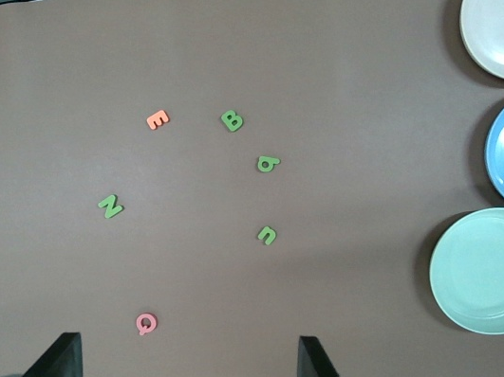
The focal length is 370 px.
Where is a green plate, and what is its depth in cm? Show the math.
Position in the image: (473, 256)
Edges: (472, 213), (472, 330)
Span in pixels = 330 - 213 = 117 px
Real span ~ 18.4 cm
Depth = focal length * real span / span in pixels = 370 * 18.4 / 117 = 58.2 cm
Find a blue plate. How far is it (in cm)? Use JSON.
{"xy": [500, 139], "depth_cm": 56.3}
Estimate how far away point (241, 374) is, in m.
0.613
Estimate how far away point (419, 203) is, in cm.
58.5
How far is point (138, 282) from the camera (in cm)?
61.1
